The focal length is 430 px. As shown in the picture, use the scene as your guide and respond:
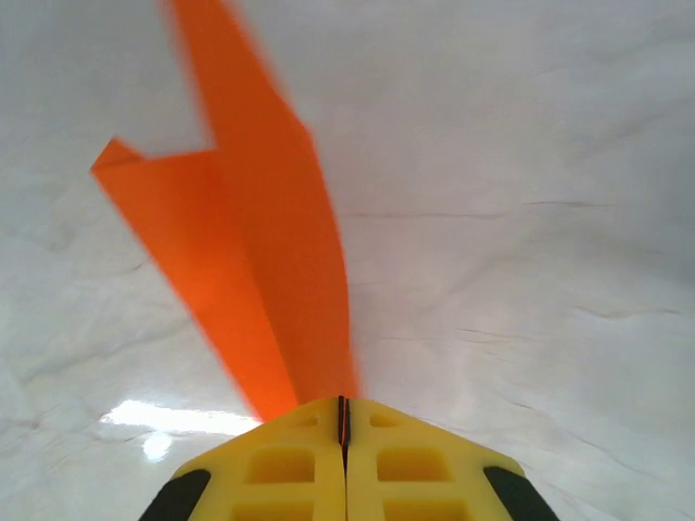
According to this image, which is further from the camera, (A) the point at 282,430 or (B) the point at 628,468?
(B) the point at 628,468

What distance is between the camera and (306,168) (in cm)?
16.5

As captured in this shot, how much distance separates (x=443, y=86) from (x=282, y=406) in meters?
0.14

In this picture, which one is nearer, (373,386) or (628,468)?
(373,386)

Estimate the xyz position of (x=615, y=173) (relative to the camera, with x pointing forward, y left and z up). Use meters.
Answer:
(0.184, -0.119, 0.039)

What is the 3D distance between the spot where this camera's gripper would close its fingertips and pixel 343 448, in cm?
2.5

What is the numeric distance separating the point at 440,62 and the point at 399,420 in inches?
5.68

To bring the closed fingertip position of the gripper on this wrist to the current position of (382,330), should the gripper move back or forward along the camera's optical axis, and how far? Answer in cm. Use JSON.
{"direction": "forward", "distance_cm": 8.3}

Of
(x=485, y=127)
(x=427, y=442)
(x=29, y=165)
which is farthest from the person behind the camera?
(x=485, y=127)

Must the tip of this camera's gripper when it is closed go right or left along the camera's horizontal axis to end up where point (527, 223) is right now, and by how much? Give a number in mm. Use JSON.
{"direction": "right", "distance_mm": 78}

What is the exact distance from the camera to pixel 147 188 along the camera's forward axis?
158 millimetres

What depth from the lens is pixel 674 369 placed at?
0.20 metres

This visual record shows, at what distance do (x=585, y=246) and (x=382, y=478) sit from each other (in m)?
0.16

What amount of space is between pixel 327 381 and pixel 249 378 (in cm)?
3.2

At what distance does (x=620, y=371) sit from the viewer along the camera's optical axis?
0.19m

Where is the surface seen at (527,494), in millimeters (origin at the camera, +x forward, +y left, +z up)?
(57, -25, -31)

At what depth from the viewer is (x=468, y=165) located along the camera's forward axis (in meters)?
0.17

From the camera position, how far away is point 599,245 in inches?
7.34

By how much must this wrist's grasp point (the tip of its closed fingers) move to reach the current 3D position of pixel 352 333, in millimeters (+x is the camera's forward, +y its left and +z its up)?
(82, -4, 6)

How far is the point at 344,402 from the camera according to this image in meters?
0.09

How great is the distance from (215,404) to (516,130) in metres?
0.17

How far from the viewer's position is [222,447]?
69 millimetres

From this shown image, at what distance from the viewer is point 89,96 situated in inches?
5.98

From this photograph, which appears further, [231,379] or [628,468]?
[628,468]

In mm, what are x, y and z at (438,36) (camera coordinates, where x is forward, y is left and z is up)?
(168, -38, 89)

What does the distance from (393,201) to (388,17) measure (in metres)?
0.07

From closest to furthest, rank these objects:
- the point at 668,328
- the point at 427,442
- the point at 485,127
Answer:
1. the point at 427,442
2. the point at 485,127
3. the point at 668,328
